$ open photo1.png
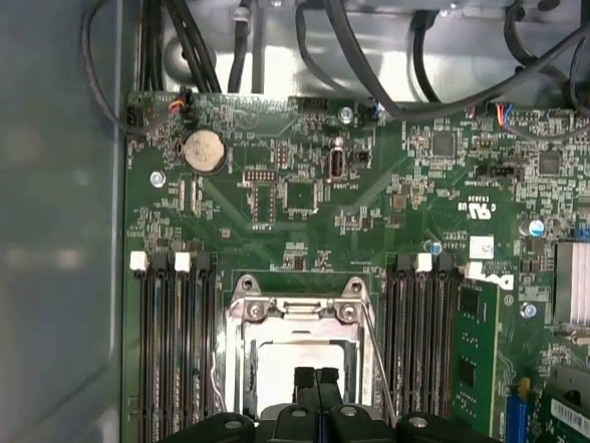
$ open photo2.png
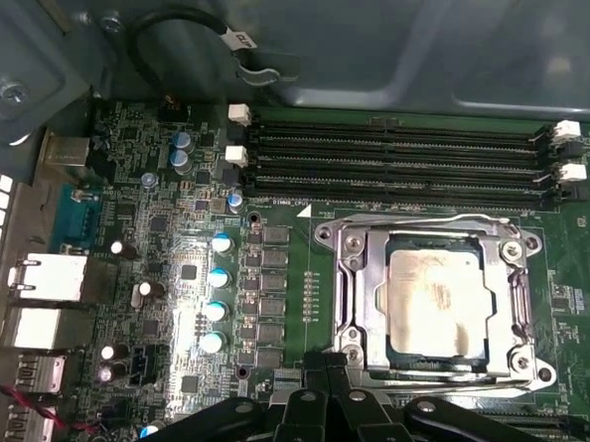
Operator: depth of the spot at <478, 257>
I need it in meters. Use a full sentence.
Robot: The distance between the lens and the spot at <478, 257> is 0.17 meters.
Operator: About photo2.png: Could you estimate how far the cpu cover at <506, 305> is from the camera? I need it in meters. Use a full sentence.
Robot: The cpu cover at <506, 305> has a depth from the camera of 0.16 meters.
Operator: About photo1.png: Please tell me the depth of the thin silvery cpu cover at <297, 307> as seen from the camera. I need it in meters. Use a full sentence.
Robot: The scene depth at the thin silvery cpu cover at <297, 307> is 0.20 meters.
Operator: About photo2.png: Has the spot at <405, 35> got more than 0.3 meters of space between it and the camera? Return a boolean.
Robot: False
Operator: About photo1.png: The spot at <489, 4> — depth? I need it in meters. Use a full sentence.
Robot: The camera sees the spot at <489, 4> at a depth of 0.22 meters.
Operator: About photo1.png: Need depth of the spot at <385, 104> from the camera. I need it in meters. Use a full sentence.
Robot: The distance from the camera to the spot at <385, 104> comes out to 0.18 meters.
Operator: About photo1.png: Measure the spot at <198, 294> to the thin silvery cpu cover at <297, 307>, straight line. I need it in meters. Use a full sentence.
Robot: Taking depth into account, the spot at <198, 294> and the thin silvery cpu cover at <297, 307> are 0.05 meters apart.
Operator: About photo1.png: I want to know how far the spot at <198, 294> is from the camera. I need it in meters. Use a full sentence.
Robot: Measured from the camera, the spot at <198, 294> is 0.20 meters away.
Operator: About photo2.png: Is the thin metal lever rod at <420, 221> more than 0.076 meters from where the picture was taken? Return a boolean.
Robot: True
